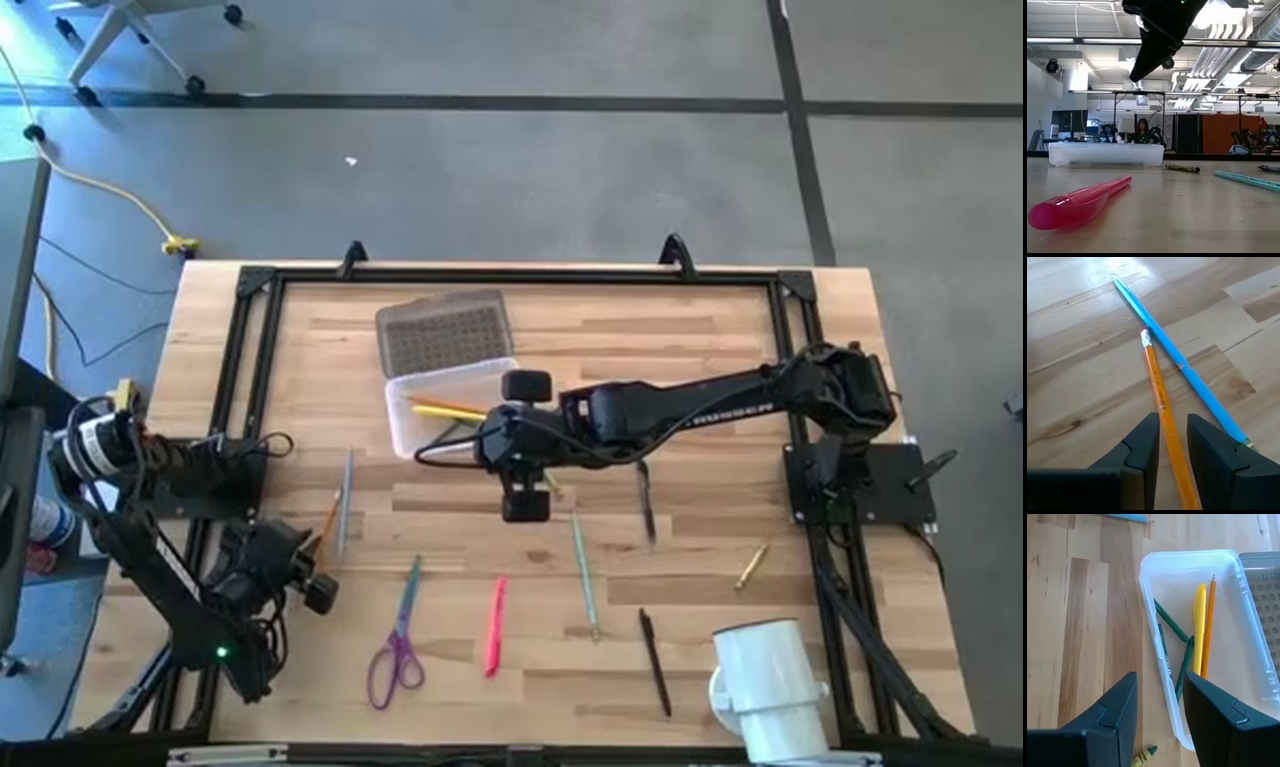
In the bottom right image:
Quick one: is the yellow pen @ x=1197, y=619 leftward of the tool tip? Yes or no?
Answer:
no
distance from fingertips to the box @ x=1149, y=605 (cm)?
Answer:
roughly 15.6 cm
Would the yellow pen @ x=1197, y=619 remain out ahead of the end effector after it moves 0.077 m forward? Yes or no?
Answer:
yes
